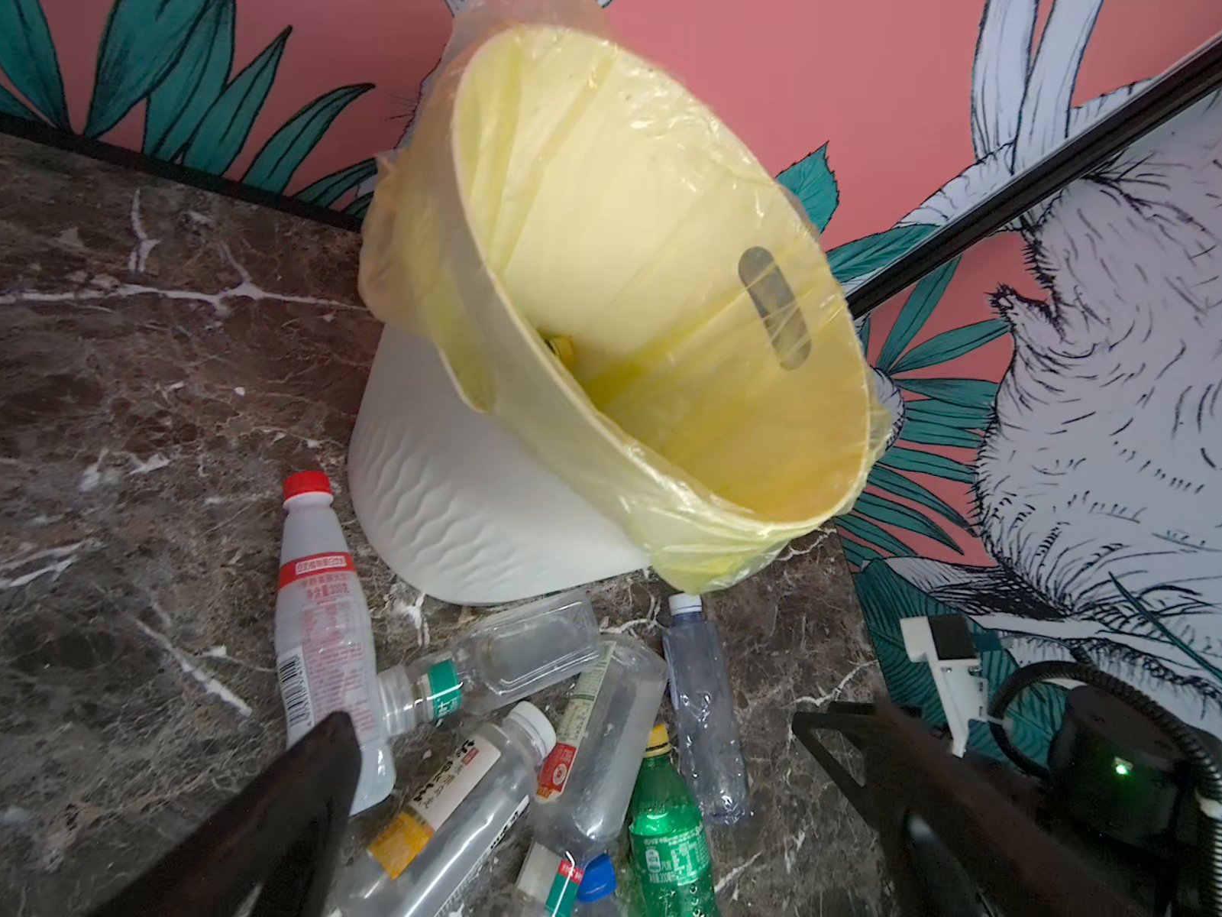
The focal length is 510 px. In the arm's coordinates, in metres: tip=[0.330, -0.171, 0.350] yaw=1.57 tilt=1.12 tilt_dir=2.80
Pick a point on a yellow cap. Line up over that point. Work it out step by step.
Yellow cap: at (660, 746)
Going straight down, the gripper lands at: (313, 763)
Error right in the image ≈ 0.251 m
Error up in the image ≈ 0.013 m
Image right, in the arm's axes = (cos(yaw), sin(yaw)) = (cos(1.57), sin(1.57)) = (0.001, 1.000)
Image up, in the arm's axes = (-sin(yaw), cos(yaw)) = (-1.000, 0.001)
Move = error right · image right + error up · image up = 0.251 · (0.001, 1.000) + 0.013 · (-1.000, 0.001) = (-0.013, 0.251) m
Goal = tip + move = (0.330, -0.171) + (-0.013, 0.251) = (0.317, 0.080) m
Distance to move = √((-0.013)² + 0.251²) = 0.251 m
Lined up before the move (within 0.02 m)? 0.251 ≥ 0.02, so no
